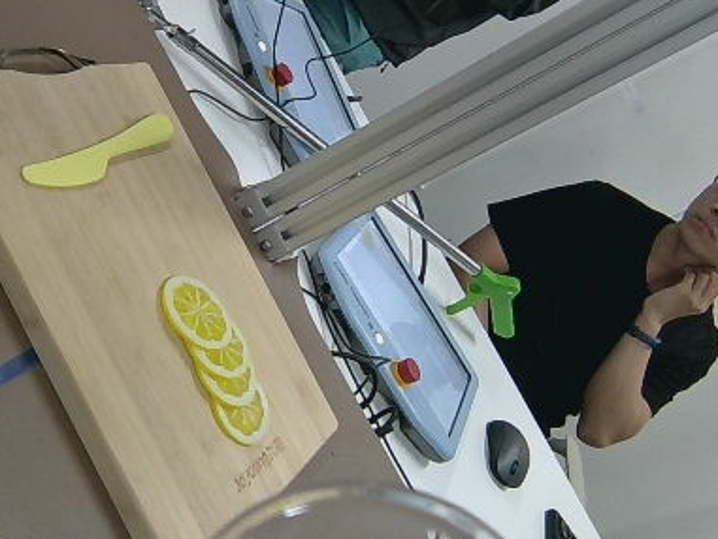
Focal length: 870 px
depth reading for the surface at (272, 166) (m): 1.06
closer one (the surface at (636, 161), the surface at (423, 315)): surface at (423, 315)
point-to-point distance the surface at (492, 524)–the surface at (253, 12) (m): 0.74
viewer distance to the surface at (677, 115) (m): 2.44
camera-to-surface at (492, 524) distance (m): 1.17
the surface at (654, 473) distance to camera (m): 2.76
measured depth of the surface at (253, 12) (m): 1.14
